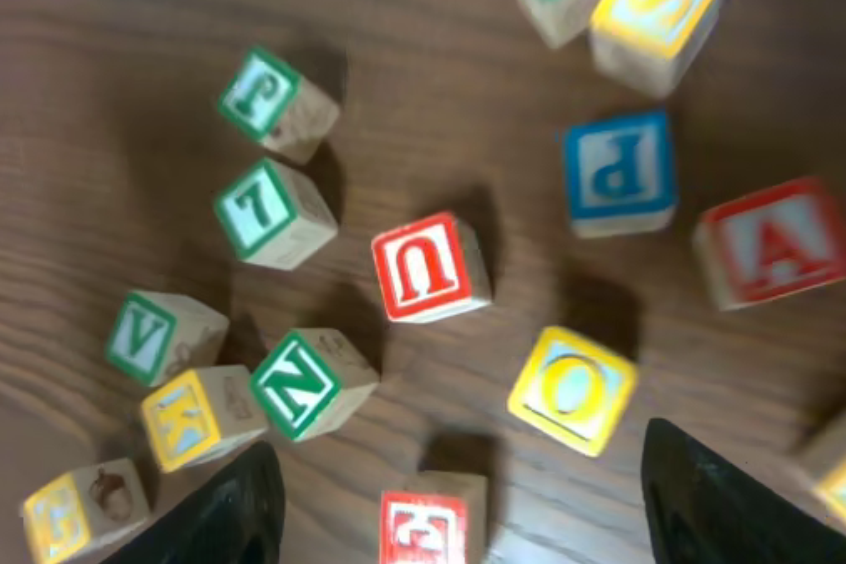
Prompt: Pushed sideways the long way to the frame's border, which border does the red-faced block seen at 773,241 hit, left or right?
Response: Left.

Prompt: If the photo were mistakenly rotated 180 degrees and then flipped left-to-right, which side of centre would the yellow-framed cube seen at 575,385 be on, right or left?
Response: Right.

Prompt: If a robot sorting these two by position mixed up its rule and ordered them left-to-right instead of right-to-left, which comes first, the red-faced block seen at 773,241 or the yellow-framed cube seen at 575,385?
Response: The yellow-framed cube.

